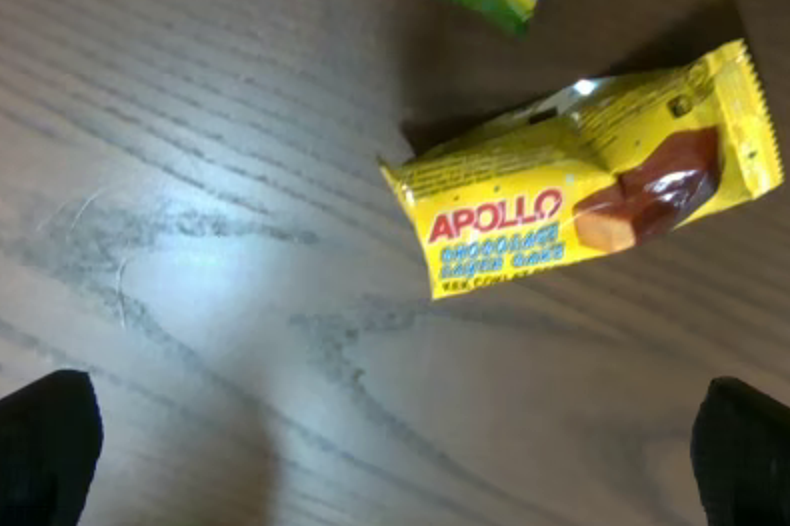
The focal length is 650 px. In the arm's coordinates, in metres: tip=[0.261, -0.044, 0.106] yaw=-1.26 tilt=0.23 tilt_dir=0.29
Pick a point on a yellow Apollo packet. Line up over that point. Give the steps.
Yellow Apollo packet: pixel (637, 155)
Spot straight below the gripper: (386, 200)
Error right in the image ~ 0.070 m
Error up in the image ~ 0.022 m
Image right, in the arm's axes = (cos(yaw), sin(yaw)) = (cos(-1.26), sin(-1.26)) = (0.306, -0.952)
Image up, in the arm's axes = (-sin(yaw), cos(yaw)) = (0.952, 0.306)
Move = error right * image right + error up * image up = 0.070 * (0.306, -0.952) + 0.022 * (0.952, 0.306) = (0.042, -0.060) m
New position = tip + move = (0.261, -0.044) + (0.042, -0.060) = (0.303, -0.104) m
Length of the move = sqrt(0.042**2 + (-0.060)**2) = 0.073 m
Already lined up (within 0.02 m)? 0.073 >= 0.02, so no
